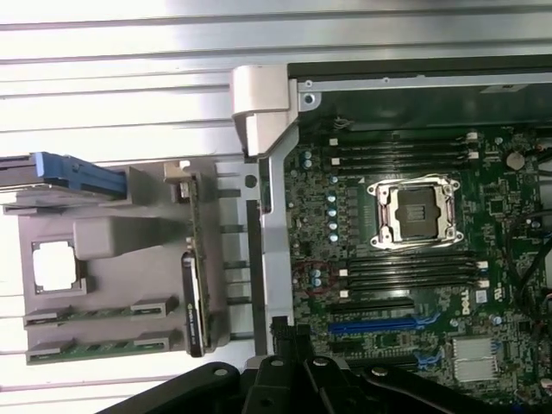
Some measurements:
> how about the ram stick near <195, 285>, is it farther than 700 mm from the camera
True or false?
False.
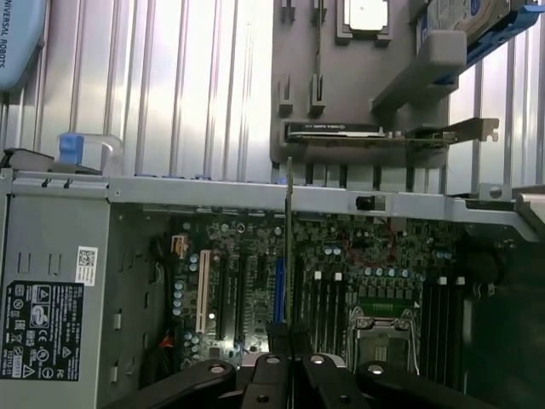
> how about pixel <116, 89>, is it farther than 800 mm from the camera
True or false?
False.
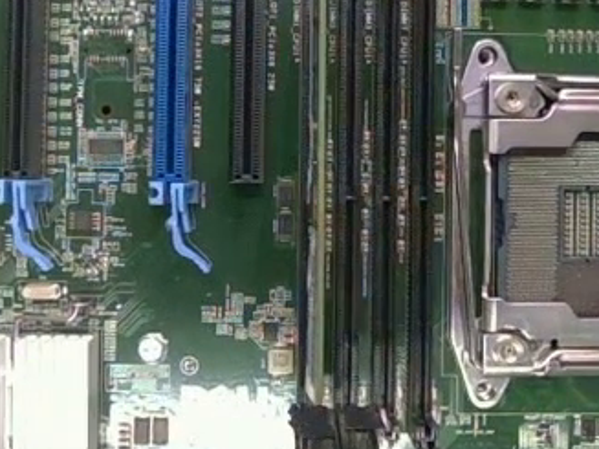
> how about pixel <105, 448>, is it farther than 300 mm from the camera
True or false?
False.
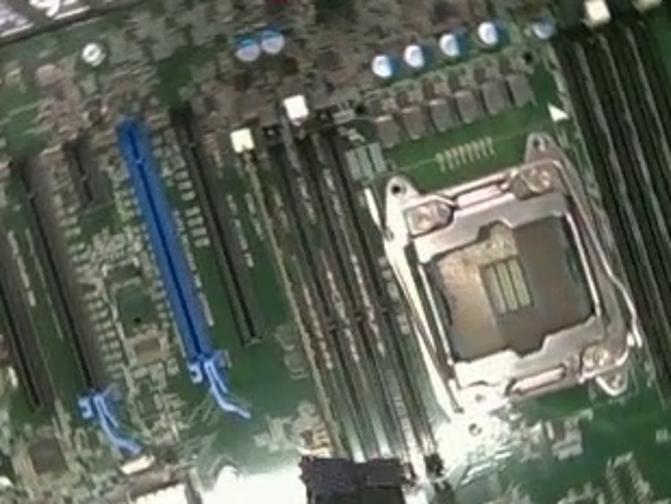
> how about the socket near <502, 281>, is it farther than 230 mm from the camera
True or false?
True.
